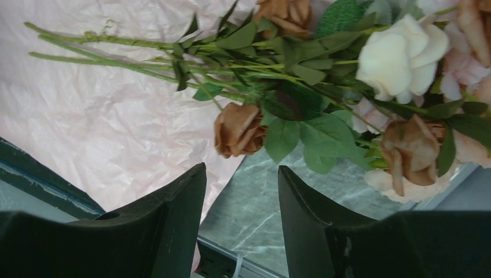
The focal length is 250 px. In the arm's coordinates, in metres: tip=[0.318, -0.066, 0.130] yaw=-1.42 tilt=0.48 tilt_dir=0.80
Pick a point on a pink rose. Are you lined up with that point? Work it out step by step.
Pink rose: pixel (363, 108)
Where the gripper would land: (259, 137)
Gap right in the picture ≈ 0.069 m
Gap up in the picture ≈ 0.021 m
Picture right, in the arm's axes = (cos(yaw), sin(yaw)) = (cos(-1.42), sin(-1.42)) = (0.150, -0.989)
Picture up, in the arm's axes = (-sin(yaw), cos(yaw)) = (0.989, 0.150)
Move = gap right * picture right + gap up * picture up = 0.069 * (0.150, -0.989) + 0.021 * (0.989, 0.150) = (0.031, -0.065) m
Target = tip + move = (0.318, -0.066) + (0.031, -0.065) = (0.349, -0.131) m
Length of the move = sqrt(0.031^2 + (-0.065)^2) = 0.072 m
Lined up (within 0.02 m)? 0.072 >= 0.02, so no
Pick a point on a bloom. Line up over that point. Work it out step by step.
Bloom: pixel (239, 130)
Where the gripper would land: (259, 137)
Gap right in the picture ≈ -0.013 m
Gap up in the picture ≈ 0.008 m
Picture right, in the arm's axes = (cos(yaw), sin(yaw)) = (cos(-1.42), sin(-1.42)) = (0.150, -0.989)
Picture up, in the arm's axes = (-sin(yaw), cos(yaw)) = (0.989, 0.150)
Move = gap right * picture right + gap up * picture up = -0.013 * (0.150, -0.989) + 0.008 * (0.989, 0.150) = (0.006, 0.014) m
Target = tip + move = (0.318, -0.066) + (0.006, 0.014) = (0.324, -0.052) m
Length of the move = sqrt(0.006^2 + 0.014^2) = 0.015 m
Lined up already (within 0.02 m)? 0.015 < 0.02, so yes
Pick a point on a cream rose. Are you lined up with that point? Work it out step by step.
Cream rose: pixel (405, 49)
Where the gripper would land: (259, 137)
Gap right in the picture ≈ 0.077 m
Gap up in the picture ≈ 0.066 m
Picture right, in the arm's axes = (cos(yaw), sin(yaw)) = (cos(-1.42), sin(-1.42)) = (0.150, -0.989)
Picture up, in the arm's axes = (-sin(yaw), cos(yaw)) = (0.989, 0.150)
Move = gap right * picture right + gap up * picture up = 0.077 * (0.150, -0.989) + 0.066 * (0.989, 0.150) = (0.077, -0.066) m
Target = tip + move = (0.318, -0.066) + (0.077, -0.066) = (0.395, -0.132) m
Length of the move = sqrt(0.077^2 + (-0.066)^2) = 0.101 m
Lined up (within 0.02 m)? 0.101 >= 0.02, so no
